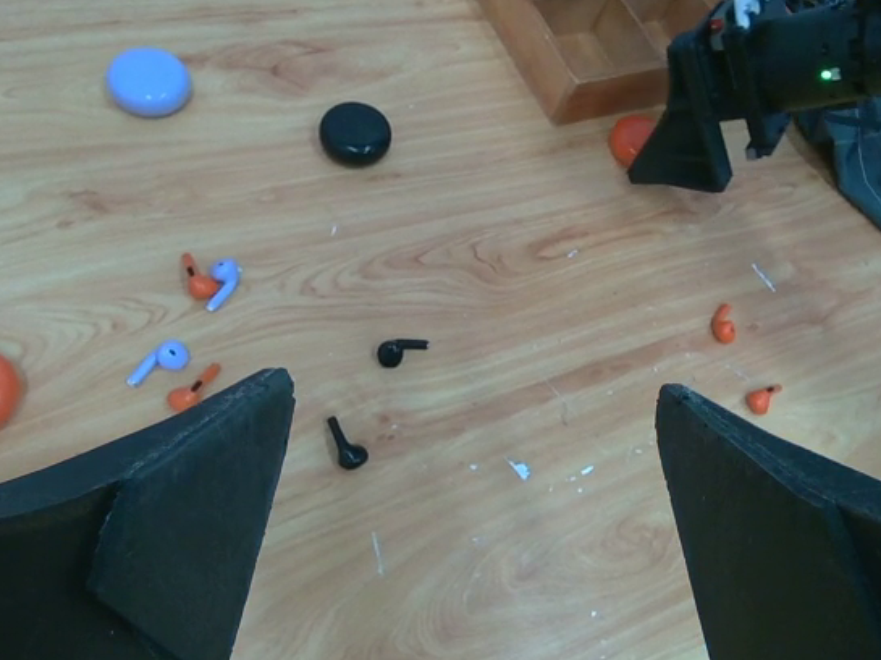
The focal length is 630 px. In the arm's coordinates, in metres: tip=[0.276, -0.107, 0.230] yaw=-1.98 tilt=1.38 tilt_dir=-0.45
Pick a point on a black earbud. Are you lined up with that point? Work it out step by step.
Black earbud: at (392, 351)
Spot straight below the gripper: (382, 535)
Error right in the picture ≈ -0.005 m
Error up in the picture ≈ 0.102 m
Picture right, in the arm's axes = (cos(yaw), sin(yaw)) = (cos(-1.98), sin(-1.98)) = (-0.398, -0.917)
Picture up, in the arm's axes = (-sin(yaw), cos(yaw)) = (0.917, -0.398)
Move = error right × picture right + error up × picture up = -0.005 × (-0.398, -0.917) + 0.102 × (0.917, -0.398) = (0.096, -0.036) m
Goal = tip + move = (0.276, -0.107) + (0.096, -0.036) = (0.372, -0.143) m
Distance to move = √(0.096² + (-0.036)²) = 0.103 m
Lined up (within 0.02 m)? 0.103 ≥ 0.02, so no
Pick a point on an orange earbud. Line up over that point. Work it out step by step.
Orange earbud: at (180, 393)
Spot straight below the gripper: (382, 535)
Error right in the picture ≈ -0.115 m
Error up in the picture ≈ 0.062 m
Picture right, in the arm's axes = (cos(yaw), sin(yaw)) = (cos(-1.98), sin(-1.98)) = (-0.398, -0.917)
Picture up, in the arm's axes = (-sin(yaw), cos(yaw)) = (0.917, -0.398)
Move = error right × picture right + error up × picture up = -0.115 × (-0.398, -0.917) + 0.062 × (0.917, -0.398) = (0.103, 0.081) m
Goal = tip + move = (0.276, -0.107) + (0.103, 0.081) = (0.379, -0.026) m
Distance to move = √(0.103² + 0.081²) = 0.131 m
Lined up already (within 0.02 m)? 0.131 ≥ 0.02, so no
